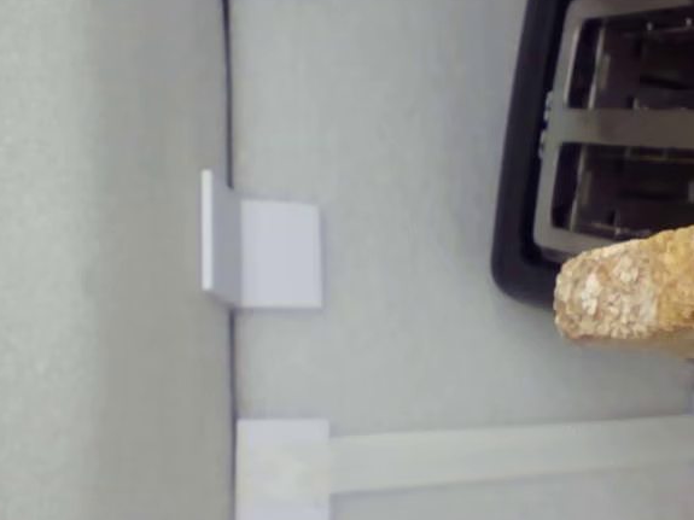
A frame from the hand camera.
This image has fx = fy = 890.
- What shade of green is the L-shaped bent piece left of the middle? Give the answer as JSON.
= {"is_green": false, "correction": "The L-shaped bent piece is white, not green."}
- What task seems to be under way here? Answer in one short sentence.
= A slice of bread seems to be being put into or taken out of a toaster.
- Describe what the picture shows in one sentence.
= A toaster with a black rim and metallic top sits on a pale grey surface beside a piece of bread, with white plastic-looking pieces and a pale strip nearby.
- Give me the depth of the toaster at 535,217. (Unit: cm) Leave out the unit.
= 56.2
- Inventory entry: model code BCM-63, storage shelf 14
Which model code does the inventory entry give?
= Model code BCM-63
